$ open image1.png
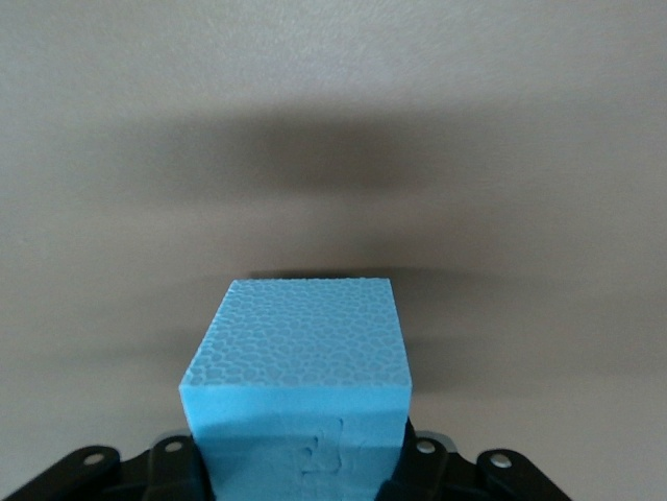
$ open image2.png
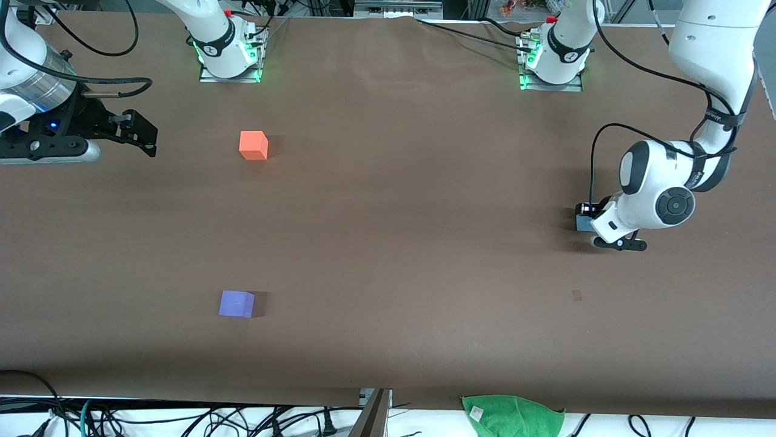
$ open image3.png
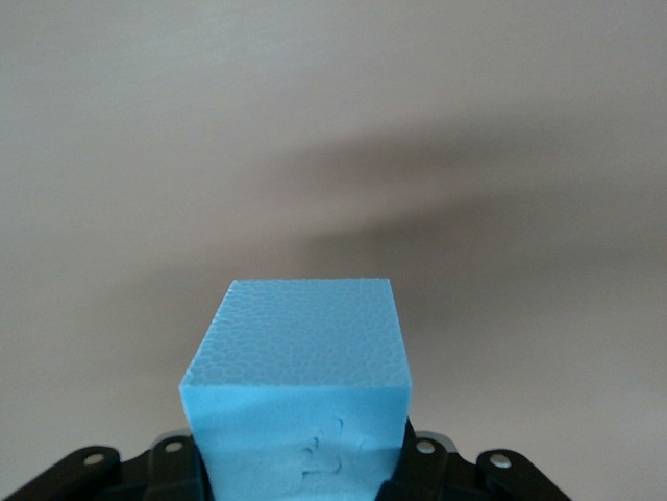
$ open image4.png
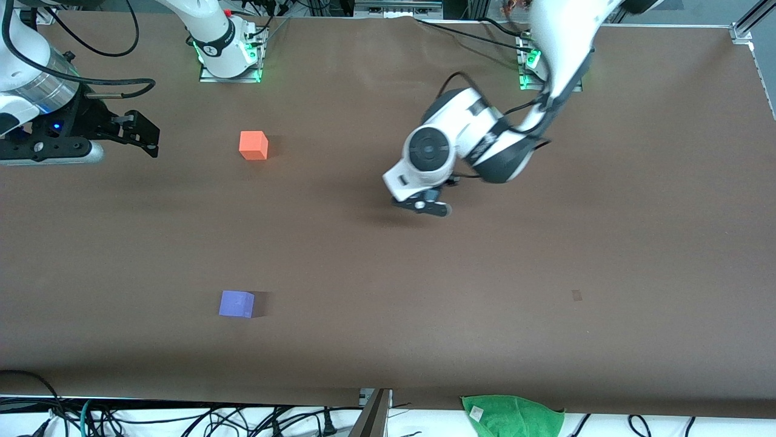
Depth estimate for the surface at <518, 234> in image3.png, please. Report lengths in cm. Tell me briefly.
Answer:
29.1 centimeters.
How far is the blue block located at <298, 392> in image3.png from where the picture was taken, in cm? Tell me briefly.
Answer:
10.6 centimeters, roughly.
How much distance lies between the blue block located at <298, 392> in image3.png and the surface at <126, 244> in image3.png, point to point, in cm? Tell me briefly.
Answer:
Approximately 24.3 centimeters.
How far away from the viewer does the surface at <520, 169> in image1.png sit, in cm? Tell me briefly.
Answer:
The depth is 14.3 centimeters.
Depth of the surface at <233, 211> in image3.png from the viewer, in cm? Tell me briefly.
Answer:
Roughly 28.6 centimeters from the viewpoint.
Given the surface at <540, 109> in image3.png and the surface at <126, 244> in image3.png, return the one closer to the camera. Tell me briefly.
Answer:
The closer one is the surface at <540, 109> in image3.png.
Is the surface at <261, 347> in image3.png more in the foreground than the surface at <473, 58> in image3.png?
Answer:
yep
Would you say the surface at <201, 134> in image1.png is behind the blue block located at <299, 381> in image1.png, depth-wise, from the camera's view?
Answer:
yep
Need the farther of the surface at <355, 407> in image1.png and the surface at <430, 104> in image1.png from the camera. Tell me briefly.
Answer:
Probably the surface at <430, 104> in image1.png.
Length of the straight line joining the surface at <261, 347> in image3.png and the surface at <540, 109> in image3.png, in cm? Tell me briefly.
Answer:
Around 23.8 centimeters, point to point.
